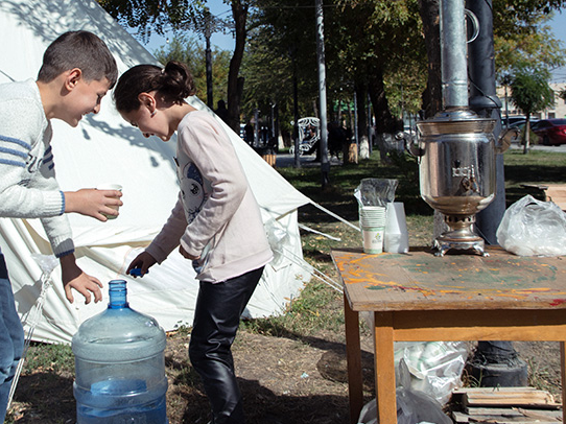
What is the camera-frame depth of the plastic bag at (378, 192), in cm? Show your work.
Opposite edges: (354, 192), (395, 192)
Physical size parallel to the image plane ≈ 18.3 cm
Apparent size = 395 − 354 = 41 px
Focal length ≈ 680 px
Distance = focal length × physical size ÷ apparent size = 680 × 18.3 ÷ 41 = 303.5 cm
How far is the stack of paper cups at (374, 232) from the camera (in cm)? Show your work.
Opposite edges: (372, 206), (372, 254)
Physical size parallel to the image plane ≈ 20.5 cm
Apparent size = 254 − 206 = 48 px
Distance = focal length × physical size ÷ apparent size = 680 × 20.5 ÷ 48 = 290.4 cm
